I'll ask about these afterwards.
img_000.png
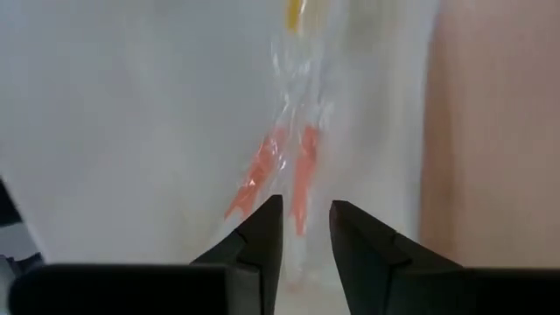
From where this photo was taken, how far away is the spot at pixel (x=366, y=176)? approx. 15.2 cm
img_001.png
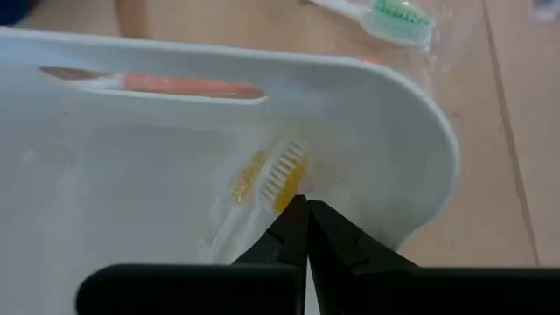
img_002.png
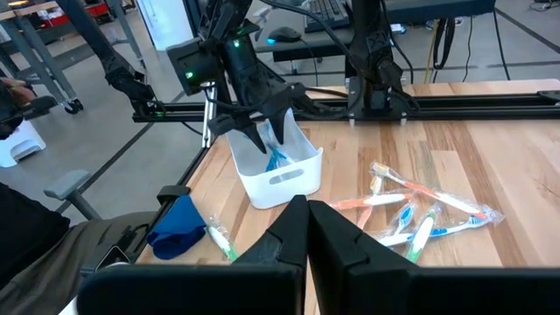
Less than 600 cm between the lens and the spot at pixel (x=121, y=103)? yep
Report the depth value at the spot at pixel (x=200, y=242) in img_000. approx. 19.7 cm
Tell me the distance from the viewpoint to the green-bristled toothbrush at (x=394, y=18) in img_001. approx. 13.0 cm
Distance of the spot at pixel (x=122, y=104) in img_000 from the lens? approx. 17.0 cm
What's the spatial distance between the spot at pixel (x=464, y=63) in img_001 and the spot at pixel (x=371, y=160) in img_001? approx. 6.5 cm
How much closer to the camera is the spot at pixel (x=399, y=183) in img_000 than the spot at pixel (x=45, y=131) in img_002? 259.1 cm
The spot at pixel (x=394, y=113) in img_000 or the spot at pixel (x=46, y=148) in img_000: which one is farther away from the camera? the spot at pixel (x=46, y=148) in img_000
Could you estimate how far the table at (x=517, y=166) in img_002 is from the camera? approx. 46.9 cm
